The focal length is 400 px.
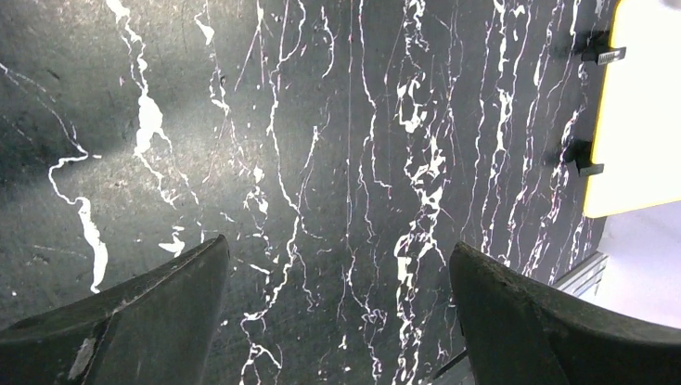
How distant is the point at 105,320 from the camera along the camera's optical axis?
0.241ft

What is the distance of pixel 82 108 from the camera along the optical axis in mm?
175

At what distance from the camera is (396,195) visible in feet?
1.073

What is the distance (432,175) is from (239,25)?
20.7 cm

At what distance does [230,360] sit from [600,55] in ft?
1.508

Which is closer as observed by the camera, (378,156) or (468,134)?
(378,156)

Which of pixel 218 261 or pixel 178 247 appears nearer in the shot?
pixel 218 261

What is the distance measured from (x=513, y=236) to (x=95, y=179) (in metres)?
0.452

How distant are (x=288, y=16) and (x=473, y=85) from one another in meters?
0.190

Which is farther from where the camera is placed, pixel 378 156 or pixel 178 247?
pixel 378 156

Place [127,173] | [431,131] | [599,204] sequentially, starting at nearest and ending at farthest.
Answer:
[127,173], [431,131], [599,204]

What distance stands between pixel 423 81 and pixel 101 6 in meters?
0.213

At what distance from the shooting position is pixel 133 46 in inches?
7.07

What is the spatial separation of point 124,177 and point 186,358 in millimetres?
119

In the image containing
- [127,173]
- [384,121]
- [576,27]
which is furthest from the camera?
[576,27]

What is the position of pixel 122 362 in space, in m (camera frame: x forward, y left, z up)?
(0.078, 0.043, -0.033)

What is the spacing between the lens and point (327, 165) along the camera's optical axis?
27.2cm

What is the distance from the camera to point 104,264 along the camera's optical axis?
0.664 ft

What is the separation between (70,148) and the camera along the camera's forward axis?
0.177 meters

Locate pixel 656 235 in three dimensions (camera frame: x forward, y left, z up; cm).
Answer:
(68.8, -55.0, -7.4)

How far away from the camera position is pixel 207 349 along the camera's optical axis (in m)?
0.124

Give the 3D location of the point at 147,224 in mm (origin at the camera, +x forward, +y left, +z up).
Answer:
(210, 101, -17)

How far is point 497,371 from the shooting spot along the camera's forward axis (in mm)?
98
